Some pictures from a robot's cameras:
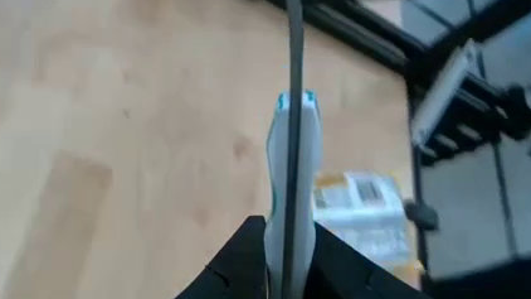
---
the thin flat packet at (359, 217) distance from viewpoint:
42.0 cm
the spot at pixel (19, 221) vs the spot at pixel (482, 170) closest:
The spot at pixel (19, 221)
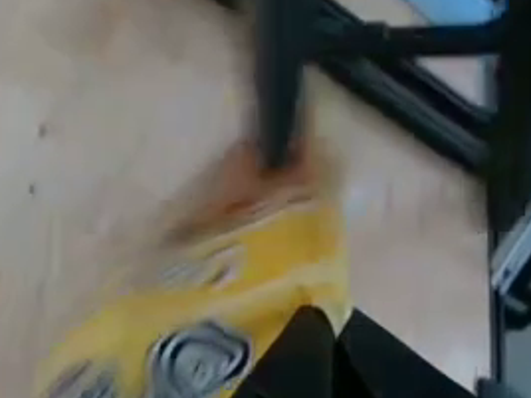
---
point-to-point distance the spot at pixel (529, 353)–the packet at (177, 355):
202.1 cm
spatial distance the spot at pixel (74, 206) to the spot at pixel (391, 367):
31.2 cm
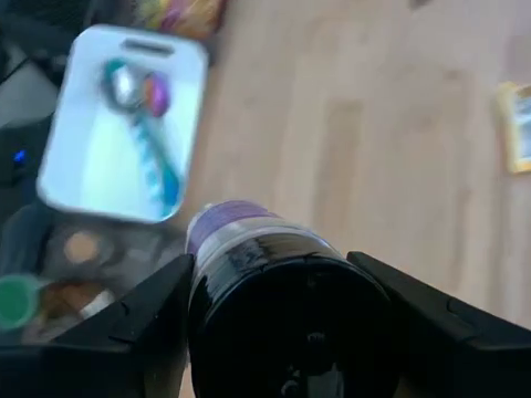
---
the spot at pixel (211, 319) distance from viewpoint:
6.6 cm
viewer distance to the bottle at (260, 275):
6.8 cm
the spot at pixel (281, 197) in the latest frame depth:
44.2 cm
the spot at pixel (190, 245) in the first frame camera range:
35.3 cm
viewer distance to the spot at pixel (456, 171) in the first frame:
208.2 cm
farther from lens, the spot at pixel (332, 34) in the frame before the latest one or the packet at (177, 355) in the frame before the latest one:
The spot at pixel (332, 34) in the frame before the latest one
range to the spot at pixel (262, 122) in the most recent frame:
45.2 cm
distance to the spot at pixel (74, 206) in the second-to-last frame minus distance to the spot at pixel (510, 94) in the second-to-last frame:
23.2 cm
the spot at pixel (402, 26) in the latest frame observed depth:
50.5 cm
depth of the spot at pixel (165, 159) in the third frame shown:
40.2 cm
